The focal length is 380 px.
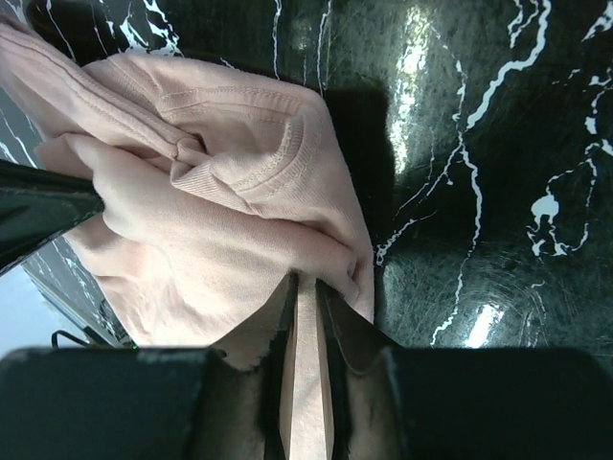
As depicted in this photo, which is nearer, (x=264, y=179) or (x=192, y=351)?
(x=192, y=351)

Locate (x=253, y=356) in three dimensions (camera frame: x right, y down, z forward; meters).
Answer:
(-0.011, 0.024, 0.073)

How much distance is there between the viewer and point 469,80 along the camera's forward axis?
3.51 inches

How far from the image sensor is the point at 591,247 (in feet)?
0.31

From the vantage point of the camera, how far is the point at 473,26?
0.272ft

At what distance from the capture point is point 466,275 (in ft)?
0.39

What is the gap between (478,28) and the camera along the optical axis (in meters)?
0.08

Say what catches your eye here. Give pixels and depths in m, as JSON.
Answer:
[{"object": "ribbed collar", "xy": [279, 163], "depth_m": 0.112}]

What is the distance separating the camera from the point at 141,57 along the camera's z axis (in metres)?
0.14

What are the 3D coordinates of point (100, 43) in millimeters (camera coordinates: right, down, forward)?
(-96, -87, 169)

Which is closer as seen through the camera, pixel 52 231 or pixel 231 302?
pixel 231 302

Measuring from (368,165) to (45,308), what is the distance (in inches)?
35.93

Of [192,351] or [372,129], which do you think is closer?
[192,351]

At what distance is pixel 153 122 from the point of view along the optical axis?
0.14m

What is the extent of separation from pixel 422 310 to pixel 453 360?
0.11 m

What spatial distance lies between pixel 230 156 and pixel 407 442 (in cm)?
10.7

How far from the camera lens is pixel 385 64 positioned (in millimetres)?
99
